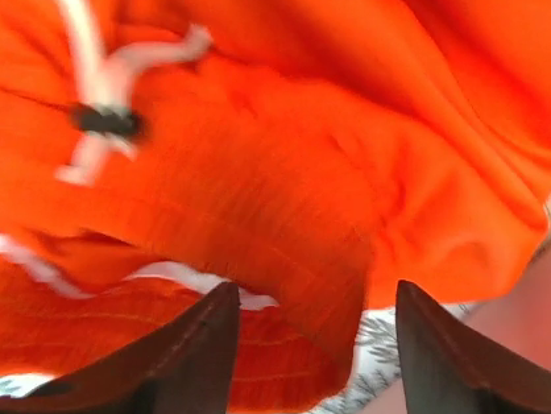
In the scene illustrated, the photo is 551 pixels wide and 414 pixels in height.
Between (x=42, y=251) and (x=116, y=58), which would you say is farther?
(x=42, y=251)

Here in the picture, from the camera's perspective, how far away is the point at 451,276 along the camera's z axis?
168 mm

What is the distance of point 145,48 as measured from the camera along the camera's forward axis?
0.573 ft

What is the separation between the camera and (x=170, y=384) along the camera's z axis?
83mm

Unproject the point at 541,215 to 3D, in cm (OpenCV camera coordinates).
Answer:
(8.9, 0.3, 16.6)

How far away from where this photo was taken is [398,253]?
16.1cm

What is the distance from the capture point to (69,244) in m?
0.23

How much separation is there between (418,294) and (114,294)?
5.70 inches

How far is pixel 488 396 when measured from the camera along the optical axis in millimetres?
66

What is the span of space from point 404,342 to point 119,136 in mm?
109

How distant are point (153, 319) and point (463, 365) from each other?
0.502 feet

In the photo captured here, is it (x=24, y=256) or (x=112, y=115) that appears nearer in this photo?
(x=112, y=115)

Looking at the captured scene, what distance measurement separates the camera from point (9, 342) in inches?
8.45

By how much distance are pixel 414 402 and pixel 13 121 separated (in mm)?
174

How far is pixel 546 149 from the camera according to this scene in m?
0.17

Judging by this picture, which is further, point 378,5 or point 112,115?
point 112,115

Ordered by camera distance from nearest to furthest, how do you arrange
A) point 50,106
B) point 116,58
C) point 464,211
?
point 464,211
point 116,58
point 50,106

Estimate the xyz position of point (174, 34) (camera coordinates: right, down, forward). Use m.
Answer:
(-0.033, -0.057, 0.177)

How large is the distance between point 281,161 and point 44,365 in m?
0.13

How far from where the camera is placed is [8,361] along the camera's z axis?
0.21m

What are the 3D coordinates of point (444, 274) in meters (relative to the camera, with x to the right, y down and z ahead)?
(0.057, 0.023, 0.168)

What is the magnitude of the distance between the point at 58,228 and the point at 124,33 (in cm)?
7.7

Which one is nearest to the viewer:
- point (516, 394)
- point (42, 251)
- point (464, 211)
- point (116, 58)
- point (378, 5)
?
point (516, 394)
